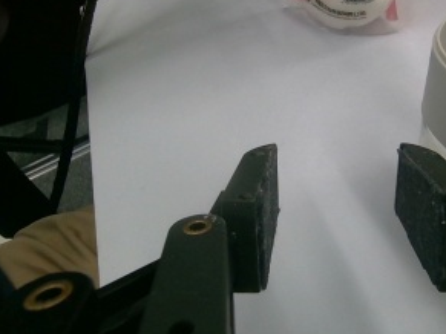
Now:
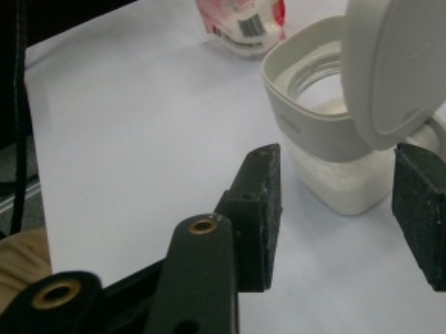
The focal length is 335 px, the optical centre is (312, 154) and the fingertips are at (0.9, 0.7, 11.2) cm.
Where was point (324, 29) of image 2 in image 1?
out of view
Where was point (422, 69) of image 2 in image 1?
out of view
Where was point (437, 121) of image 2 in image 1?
out of view
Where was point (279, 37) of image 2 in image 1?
[388, 6]
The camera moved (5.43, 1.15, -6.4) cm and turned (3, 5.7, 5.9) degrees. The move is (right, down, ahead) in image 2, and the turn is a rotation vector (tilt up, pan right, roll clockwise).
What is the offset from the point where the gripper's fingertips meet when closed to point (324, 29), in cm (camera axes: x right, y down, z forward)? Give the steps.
In image 1: out of view, so can't triangulate
Depth by eye ≈ 20.3 cm
Right of the camera = (x - centre x) · depth / focal length = (324 - 312) · 20.3 / 335 = 0.7 cm
Down from the camera = (y - centre y) · depth / focal length = (29 - 154) · 20.3 / 335 = -7.6 cm
From the fingertips = (right, down, depth) - fingertips = (0.7, -7.6, 20.3) - (0.9, 0.7, 11.2) = (-0.2, -8.3, 9.1) cm
Between the fingers? no
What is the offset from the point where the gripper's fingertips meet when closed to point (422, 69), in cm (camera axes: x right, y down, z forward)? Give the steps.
In image 1: out of view, so can't triangulate
Depth by eye ≈ 12.0 cm
Right of the camera = (x - centre x) · depth / focal length = (422 - 312) · 12.0 / 335 = 3.9 cm
Down from the camera = (y - centre y) · depth / focal length = (69 - 154) · 12.0 / 335 = -3.0 cm
From the fingertips = (right, down, depth) - fingertips = (3.9, -3.0, 12.0) - (0.9, 0.7, 11.2) = (3.0, -3.7, 0.8) cm
Between the fingers? no
